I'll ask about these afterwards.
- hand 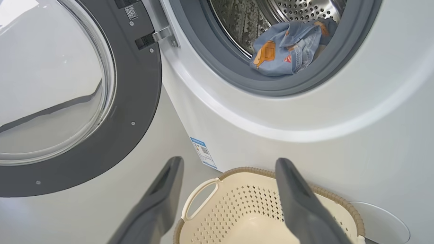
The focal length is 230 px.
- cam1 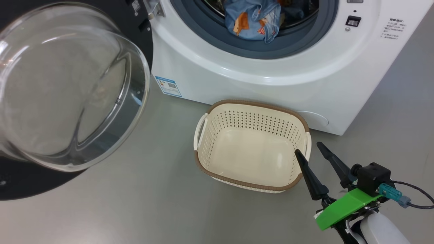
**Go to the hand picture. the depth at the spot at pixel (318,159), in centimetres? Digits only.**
34.6

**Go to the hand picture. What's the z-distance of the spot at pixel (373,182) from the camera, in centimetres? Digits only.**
29.8

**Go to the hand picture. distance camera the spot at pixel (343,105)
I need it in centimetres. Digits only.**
28.2

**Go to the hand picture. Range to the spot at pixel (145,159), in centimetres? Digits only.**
81.4

